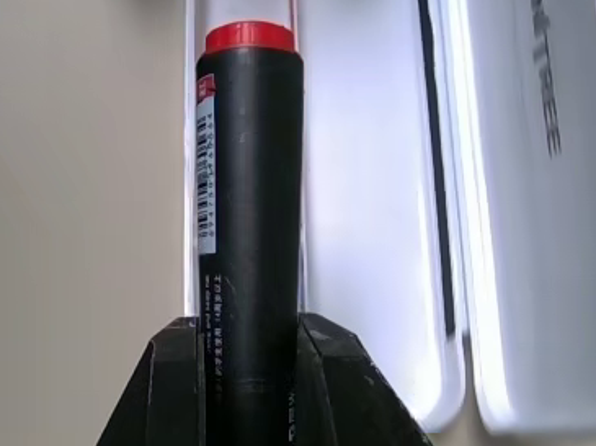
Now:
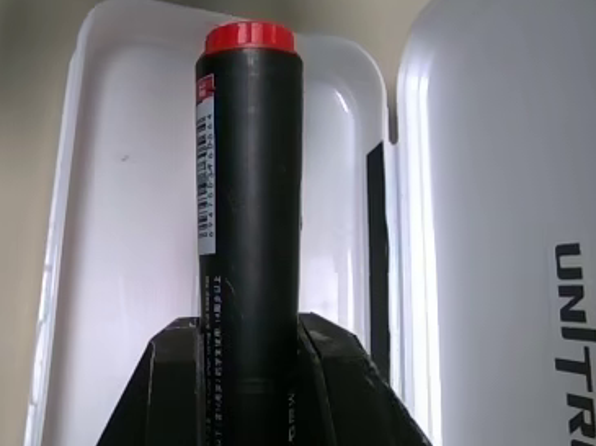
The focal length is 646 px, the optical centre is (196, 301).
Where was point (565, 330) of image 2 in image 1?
[536, 28]
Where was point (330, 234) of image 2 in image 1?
[390, 39]
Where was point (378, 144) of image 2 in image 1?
out of view
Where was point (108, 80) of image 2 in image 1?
out of view
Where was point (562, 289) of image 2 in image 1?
[533, 2]
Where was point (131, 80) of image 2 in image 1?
out of view
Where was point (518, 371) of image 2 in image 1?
[517, 77]
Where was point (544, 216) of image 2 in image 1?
out of view
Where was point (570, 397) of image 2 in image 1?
[540, 70]
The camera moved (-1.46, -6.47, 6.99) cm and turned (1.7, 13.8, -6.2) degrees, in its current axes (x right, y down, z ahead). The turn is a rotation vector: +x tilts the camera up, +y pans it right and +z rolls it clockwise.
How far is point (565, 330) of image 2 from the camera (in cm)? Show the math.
Match in image 1: (536, 28)
Lens distortion: small
Corrected for the turn = (536, 28) rotated by (-1.7, -13.8, 6.2) degrees = (377, 101)
Disparity in y = 101 − 330 = -229 px
Pixels from centre = 101 − 301 = -200 px
Depth = (focal length × move down − pixels from centre × move ahead) ÷ disparity = (646 × (-6.47) − (-200) × 6.99) ÷ (-229) = (-4179.62 − (-1398)) ÷ (-229) = -2781.62 ÷ (-229) = 12.1 cm
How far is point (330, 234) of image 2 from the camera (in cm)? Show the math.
Match in image 1: (390, 39)
Lens distortion: small
Corrected for the turn = (390, 39) rotated by (-1.7, -13.8, 6.2) degrees = (252, 85)
Disparity in y = 85 − 234 = -149 px
Pixels from centre = 85 − 301 = -216 px
Depth = (focal length × move down − pixels from centre × move ahead) ÷ disparity = (646 × (-6.47) − (-216) × 6.99) ÷ (-149) = (-4179.62 − (-1509.84)) ÷ (-149) = -2669.78 ÷ (-149) = 17.9 cm
